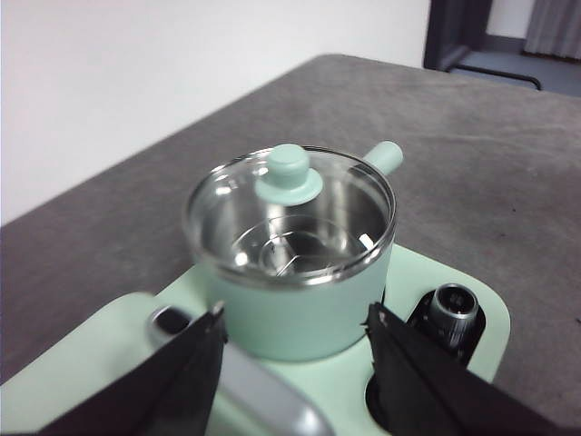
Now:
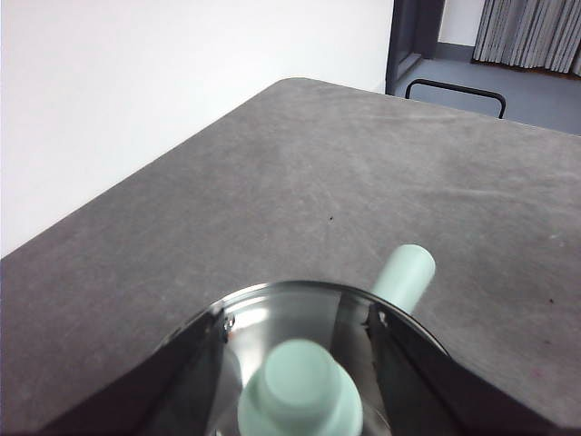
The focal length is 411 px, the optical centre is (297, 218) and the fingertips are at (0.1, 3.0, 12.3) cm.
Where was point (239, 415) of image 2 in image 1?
[256, 187]
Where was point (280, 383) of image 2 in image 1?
[276, 157]
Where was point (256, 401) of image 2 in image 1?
[265, 177]
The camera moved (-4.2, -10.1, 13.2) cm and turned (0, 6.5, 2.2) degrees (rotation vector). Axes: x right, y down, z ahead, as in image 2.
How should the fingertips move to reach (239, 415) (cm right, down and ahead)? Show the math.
In image 1: (256, 187)
Lens distortion: small
Corrected for the turn = (256, 187) rotated by (0, -6.5, -2.2) degrees = (207, 189)
Shift in y = 189 - 415 = -226 px
Pixels from centre = 189 - 218 = -29 px
Depth = (focal length * move down - pixels from centre * move ahead) / shift = (411 * (-10.1) - (-29) * 13.2) / (-226) = (-4151.1 - (-382.8)) / (-226) = -3768.3 / (-226) = 16.7 cm
Right of the camera = (x - centre x) * depth / focal length = (239 - 297) * 16.7 / 411 = -2.4 cm
Down from the camera = (y - centre y) * depth / focal length = (415 - 218) * 16.7 / 411 = 8.0 cm
Offset = (right, down, depth) - fingertips = (-2.4, 8.0, 16.7) - (0.1, 3.0, 12.3) = (-2.5, 5.0, 4.4) cm
Between the fingers? no
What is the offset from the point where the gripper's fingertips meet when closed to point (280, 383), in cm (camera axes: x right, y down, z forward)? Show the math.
In image 1: (276, 157)
Lens distortion: small
Corrected for the turn = (276, 157) rotated by (0, -6.5, -2.2) degrees = (226, 158)
Shift in y = 158 - 383 = -225 px
Pixels from centre = 158 - 218 = -60 px
Depth = (focal length * move down - pixels from centre * move ahead) / shift = (411 * (-10.1) - (-60) * 13.2) / (-225) = (-4151.1 - (-792)) / (-225) = -3359.1 / (-225) = 14.9 cm
Right of the camera = (x - centre x) * depth / focal length = (280 - 297) * 14.9 / 411 = -0.6 cm
Down from the camera = (y - centre y) * depth / focal length = (383 - 218) * 14.9 / 411 = 6.0 cm
Offset = (right, down, depth) - fingertips = (-0.6, 6.0, 14.9) - (0.1, 3.0, 12.3) = (-0.7, 3.0, 2.6) cm
Between the fingers? no
